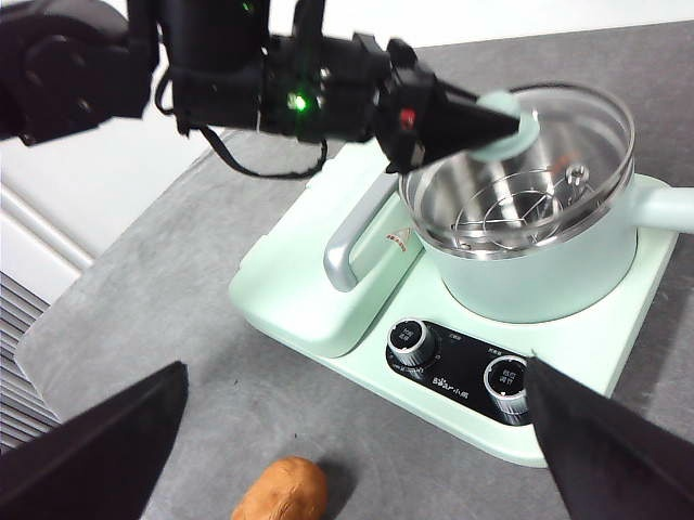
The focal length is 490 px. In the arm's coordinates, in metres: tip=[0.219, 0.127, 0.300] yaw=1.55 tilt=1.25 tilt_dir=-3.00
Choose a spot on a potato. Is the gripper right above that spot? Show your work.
Potato: pixel (283, 490)
Spot straight below the gripper: below the picture
Gap right in the picture ~ -0.171 m
Gap up in the picture ~ 0.088 m
Picture right, in the arm's axes = (cos(yaw), sin(yaw)) = (cos(1.55), sin(1.55)) = (0.021, 1.000)
Picture up, in the arm's axes = (-sin(yaw), cos(yaw)) = (-1.000, 0.021)
Move = gap right * picture right + gap up * picture up = -0.171 * (0.021, 1.000) + 0.088 * (-1.000, 0.021) = (-0.092, -0.169) m
Target = tip + move = (0.219, 0.127) + (-0.092, -0.169) = (0.127, -0.042) m
Length of the move = sqrt((-0.092)**2 + (-0.169)**2) = 0.192 m
Lined up (within 0.02 m)? 0.192 >= 0.02, so no
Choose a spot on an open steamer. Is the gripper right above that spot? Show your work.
Open steamer: pixel (542, 272)
Spot straight below the gripper: below the picture
Gap right in the picture ~ 0.057 m
Gap up in the picture ~ 0.159 m
Picture right, in the arm's axes = (cos(yaw), sin(yaw)) = (cos(1.55), sin(1.55)) = (0.021, 1.000)
Picture up, in the arm's axes = (-sin(yaw), cos(yaw)) = (-1.000, 0.021)
Move = gap right * picture right + gap up * picture up = 0.057 * (0.021, 1.000) + 0.159 * (-1.000, 0.021) = (-0.158, 0.060) m
Target = tip + move = (0.219, 0.127) + (-0.158, 0.060) = (0.061, 0.187) m
Length of the move = sqrt((-0.158)**2 + 0.060**2) = 0.169 m
Lined up (within 0.02 m)? 0.169 >= 0.02, so no
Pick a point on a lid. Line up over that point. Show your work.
Lid: pixel (579, 118)
Spot straight below the gripper: below the picture
Gap right in the picture ~ 0.118 m
Gap up in the picture ~ 0.255 m
Picture right, in the arm's axes = (cos(yaw), sin(yaw)) = (cos(1.55), sin(1.55)) = (0.021, 1.000)
Picture up, in the arm's axes = (-sin(yaw), cos(yaw)) = (-1.000, 0.021)
Move = gap right * picture right + gap up * picture up = 0.118 * (0.021, 1.000) + 0.255 * (-1.000, 0.021) = (-0.253, 0.123) m
Target = tip + move = (0.219, 0.127) + (-0.253, 0.123) = (-0.034, 0.250) m
Length of the move = sqrt((-0.253)**2 + 0.123**2) = 0.281 m
Lined up before the move (within 0.02 m)? 0.281 >= 0.02, so no
